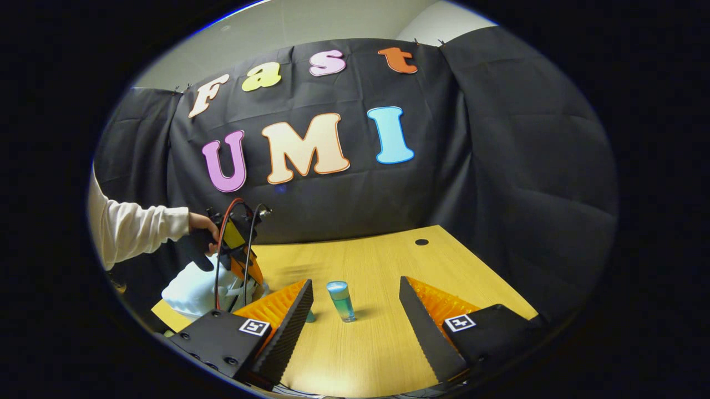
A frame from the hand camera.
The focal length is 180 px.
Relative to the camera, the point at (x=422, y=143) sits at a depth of 70.6 cm.
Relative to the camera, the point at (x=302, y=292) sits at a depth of 11.8 cm.
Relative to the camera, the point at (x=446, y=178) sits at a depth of 74.0 cm.
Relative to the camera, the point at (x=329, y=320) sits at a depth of 33.8 cm.
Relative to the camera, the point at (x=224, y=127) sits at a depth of 63.3 cm.
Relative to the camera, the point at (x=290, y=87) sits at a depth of 65.9 cm.
